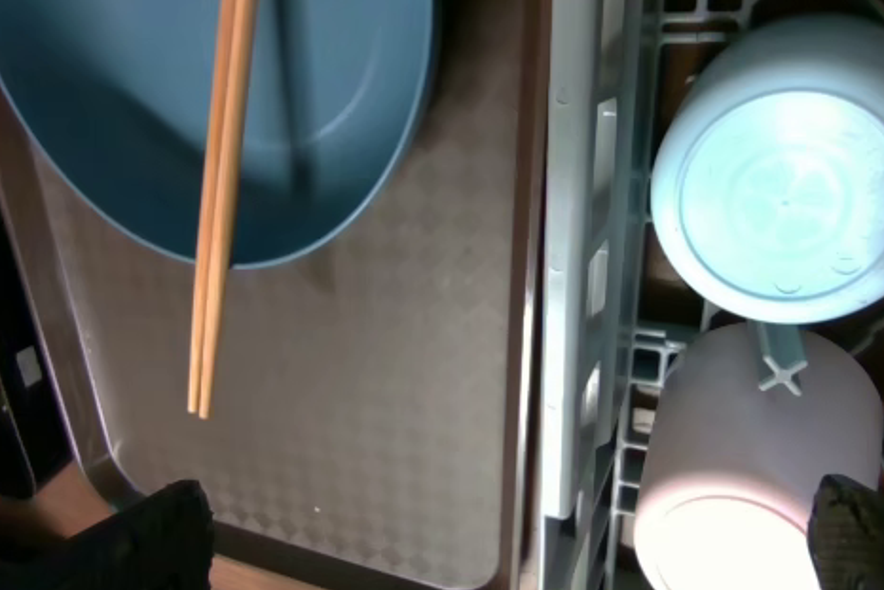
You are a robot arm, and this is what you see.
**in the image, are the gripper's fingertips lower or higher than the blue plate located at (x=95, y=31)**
lower

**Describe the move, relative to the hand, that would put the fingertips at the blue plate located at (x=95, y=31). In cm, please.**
left by 18 centimetres, up by 7 centimetres and forward by 22 centimetres

